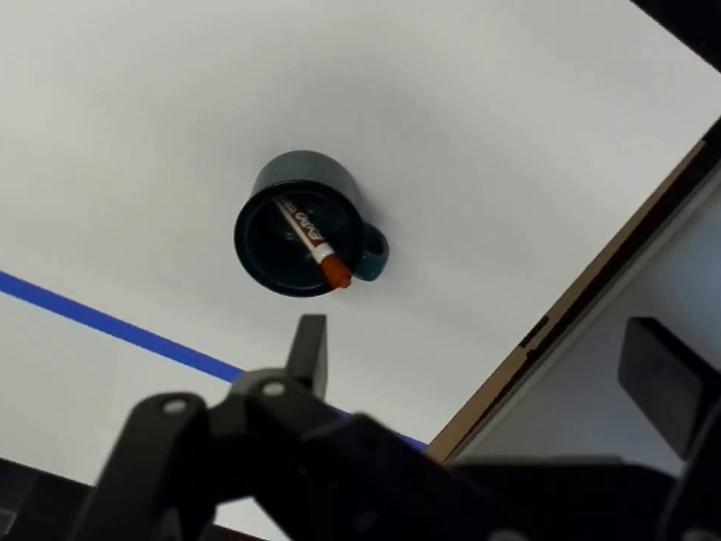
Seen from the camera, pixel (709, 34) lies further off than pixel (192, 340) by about 676 millimeters.
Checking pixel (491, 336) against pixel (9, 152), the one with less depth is pixel (9, 152).
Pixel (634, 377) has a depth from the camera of 151 millimeters.
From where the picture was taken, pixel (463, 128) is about 482 millimeters away.
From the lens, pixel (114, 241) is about 522 millimeters away.
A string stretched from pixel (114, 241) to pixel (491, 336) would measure 395 millimeters.
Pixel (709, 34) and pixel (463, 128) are 1135 millimeters apart.
